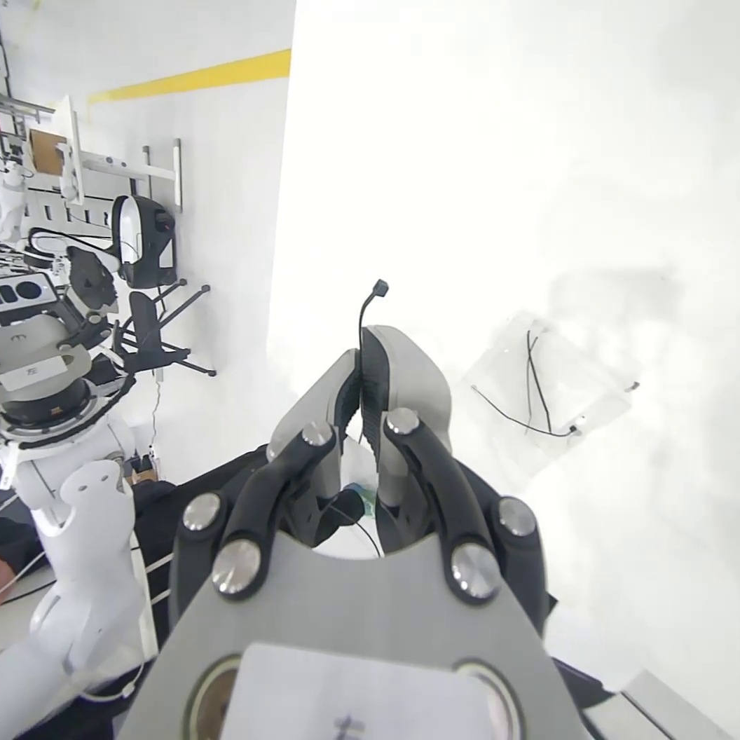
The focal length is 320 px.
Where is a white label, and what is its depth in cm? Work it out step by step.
Location: (286, 694)
Endpoints: (233, 691), (489, 691)
Apparent span = 489 - 233 = 256 px
True span: about 3.5 cm
Distance = focal length * true span / apparent span = 320 * 3.5 / 256 = 4.4 cm
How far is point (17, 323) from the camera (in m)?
0.255
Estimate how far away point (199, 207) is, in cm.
217.9
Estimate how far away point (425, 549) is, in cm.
6.0
